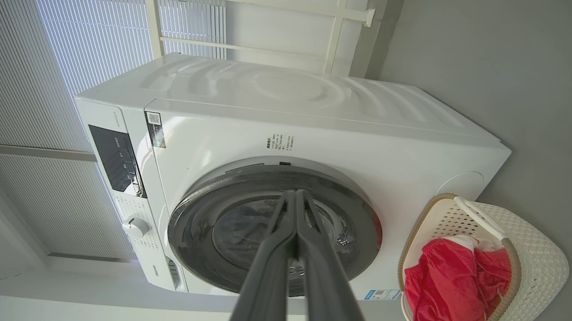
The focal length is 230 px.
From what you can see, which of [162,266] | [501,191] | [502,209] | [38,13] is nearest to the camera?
[502,209]

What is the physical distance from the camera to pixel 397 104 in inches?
23.84

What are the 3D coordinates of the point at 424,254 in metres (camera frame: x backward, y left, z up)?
(-0.506, -0.316, -0.216)

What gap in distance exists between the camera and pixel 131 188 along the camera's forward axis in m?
0.506

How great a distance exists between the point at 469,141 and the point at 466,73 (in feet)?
0.999

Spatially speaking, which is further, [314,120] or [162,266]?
[162,266]

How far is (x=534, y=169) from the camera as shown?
42.9 cm

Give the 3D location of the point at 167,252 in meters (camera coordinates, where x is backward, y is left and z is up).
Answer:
(-0.612, 0.325, -0.252)

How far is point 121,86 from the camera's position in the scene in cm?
47.8

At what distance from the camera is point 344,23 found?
1242 mm

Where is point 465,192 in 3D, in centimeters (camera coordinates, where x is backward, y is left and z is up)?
(-50.1, -39.8, -7.1)

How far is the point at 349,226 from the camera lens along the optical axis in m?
0.497

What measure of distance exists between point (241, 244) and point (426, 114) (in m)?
0.559

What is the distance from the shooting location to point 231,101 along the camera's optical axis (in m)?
0.484

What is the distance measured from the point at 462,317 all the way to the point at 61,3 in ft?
6.337

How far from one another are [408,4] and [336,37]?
35.1 cm

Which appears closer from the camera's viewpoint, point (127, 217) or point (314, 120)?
point (314, 120)

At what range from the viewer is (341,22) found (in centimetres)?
119.6

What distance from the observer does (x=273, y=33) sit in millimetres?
1261

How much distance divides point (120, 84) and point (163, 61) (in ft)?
0.733

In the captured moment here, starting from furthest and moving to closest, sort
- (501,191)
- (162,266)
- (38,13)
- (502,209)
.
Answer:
1. (38,13)
2. (162,266)
3. (501,191)
4. (502,209)

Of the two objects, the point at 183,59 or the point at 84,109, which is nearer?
the point at 84,109

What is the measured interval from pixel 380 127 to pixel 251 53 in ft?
3.506
